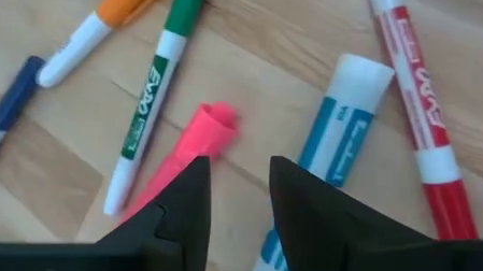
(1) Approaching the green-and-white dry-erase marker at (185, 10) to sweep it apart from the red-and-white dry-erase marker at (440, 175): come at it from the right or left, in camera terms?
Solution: right
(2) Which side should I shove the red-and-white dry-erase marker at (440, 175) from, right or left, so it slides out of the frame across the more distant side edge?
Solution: right
